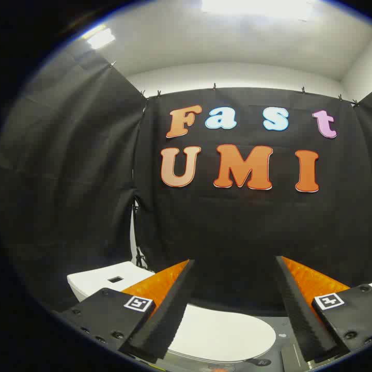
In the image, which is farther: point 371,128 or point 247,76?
point 247,76

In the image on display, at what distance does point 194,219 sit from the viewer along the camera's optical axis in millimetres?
1163

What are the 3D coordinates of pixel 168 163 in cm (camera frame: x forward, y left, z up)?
(128.2, 13.8, 19.8)

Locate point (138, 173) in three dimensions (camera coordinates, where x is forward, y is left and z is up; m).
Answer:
(1.348, 0.391, 0.117)

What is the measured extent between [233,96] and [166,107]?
0.595 meters

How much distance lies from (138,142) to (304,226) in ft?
4.774

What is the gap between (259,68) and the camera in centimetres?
132.6

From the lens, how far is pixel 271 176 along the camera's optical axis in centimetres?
97.7

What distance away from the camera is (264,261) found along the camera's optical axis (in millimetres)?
944

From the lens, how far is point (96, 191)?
1.093m

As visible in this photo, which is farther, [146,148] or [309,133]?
[146,148]

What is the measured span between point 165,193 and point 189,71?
1700 mm

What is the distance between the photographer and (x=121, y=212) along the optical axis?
4.145ft

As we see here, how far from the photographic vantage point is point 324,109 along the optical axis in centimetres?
85.6

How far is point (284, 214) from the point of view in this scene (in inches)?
36.32

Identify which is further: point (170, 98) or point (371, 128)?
point (170, 98)

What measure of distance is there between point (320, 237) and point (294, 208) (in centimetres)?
31.4

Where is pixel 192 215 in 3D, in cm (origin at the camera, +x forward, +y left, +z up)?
(117.2, -4.3, -23.6)

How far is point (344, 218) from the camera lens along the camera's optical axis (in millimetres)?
738

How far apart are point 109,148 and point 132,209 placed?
1.881ft

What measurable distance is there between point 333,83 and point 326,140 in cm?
119.8
